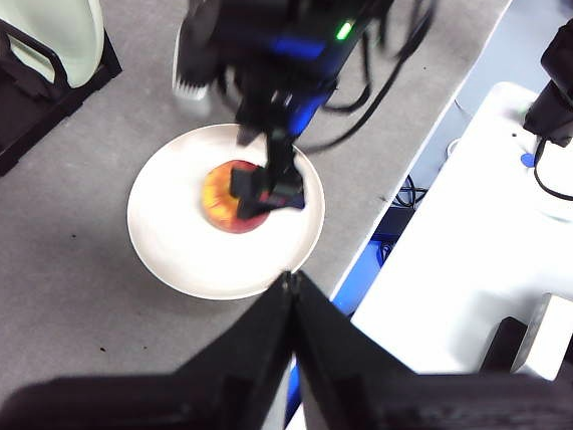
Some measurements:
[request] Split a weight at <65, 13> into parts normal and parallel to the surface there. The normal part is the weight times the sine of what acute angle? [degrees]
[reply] 18°
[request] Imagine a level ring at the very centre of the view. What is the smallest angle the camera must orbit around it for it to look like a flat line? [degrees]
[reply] 66°
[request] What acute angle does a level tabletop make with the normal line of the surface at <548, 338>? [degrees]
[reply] 87°
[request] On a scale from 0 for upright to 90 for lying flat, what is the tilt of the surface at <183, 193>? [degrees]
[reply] 85°
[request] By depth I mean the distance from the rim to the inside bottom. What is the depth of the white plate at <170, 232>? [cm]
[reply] 1.5 centimetres
